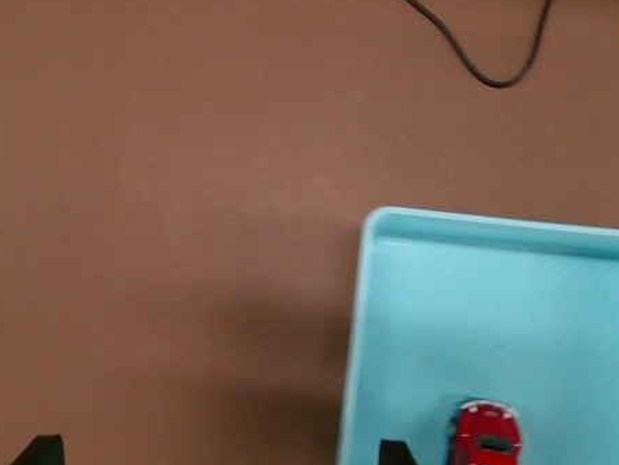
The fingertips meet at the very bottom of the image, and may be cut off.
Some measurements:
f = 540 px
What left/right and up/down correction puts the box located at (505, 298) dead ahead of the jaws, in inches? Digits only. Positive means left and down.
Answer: -7.6, -0.1
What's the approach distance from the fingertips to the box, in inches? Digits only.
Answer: 9.0
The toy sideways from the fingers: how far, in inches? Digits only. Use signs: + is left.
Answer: -6.4
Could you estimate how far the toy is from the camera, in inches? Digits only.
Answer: 14.1
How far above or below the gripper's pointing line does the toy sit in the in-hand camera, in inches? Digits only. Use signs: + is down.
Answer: +3.8
